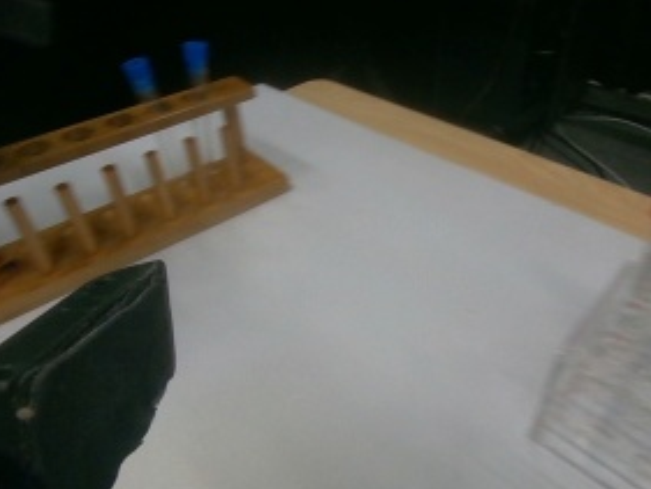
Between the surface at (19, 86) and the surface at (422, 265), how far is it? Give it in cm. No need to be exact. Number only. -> 77
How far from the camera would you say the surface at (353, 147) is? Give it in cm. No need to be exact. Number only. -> 50
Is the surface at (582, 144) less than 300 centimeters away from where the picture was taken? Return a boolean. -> True
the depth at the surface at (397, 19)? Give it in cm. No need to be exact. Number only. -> 152
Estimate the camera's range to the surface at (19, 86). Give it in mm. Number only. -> 829
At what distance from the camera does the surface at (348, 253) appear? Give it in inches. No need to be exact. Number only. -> 15
